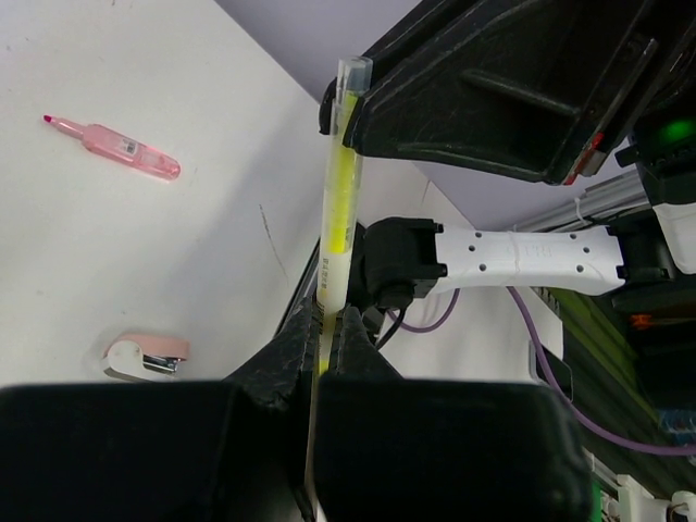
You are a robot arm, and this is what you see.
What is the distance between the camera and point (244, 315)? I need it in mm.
440 millimeters

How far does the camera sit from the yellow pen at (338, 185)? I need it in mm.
118 millimeters

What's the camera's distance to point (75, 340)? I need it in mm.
335 millimeters

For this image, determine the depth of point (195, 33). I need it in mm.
508 millimeters

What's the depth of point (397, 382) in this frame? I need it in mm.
35 millimeters

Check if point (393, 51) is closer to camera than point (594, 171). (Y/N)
Y

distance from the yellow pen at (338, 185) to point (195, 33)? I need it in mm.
501 millimeters

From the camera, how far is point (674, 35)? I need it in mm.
126 millimeters

